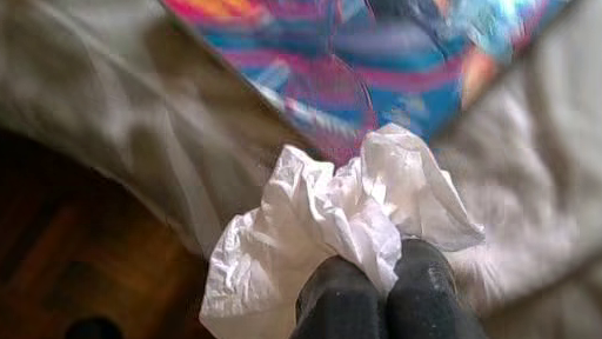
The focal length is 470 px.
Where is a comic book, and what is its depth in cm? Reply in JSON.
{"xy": [355, 47], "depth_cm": 20.6}
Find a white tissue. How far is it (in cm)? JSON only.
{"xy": [298, 233], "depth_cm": 10.4}
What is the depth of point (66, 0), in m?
0.214
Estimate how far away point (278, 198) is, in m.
0.109
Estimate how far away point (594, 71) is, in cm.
23.2
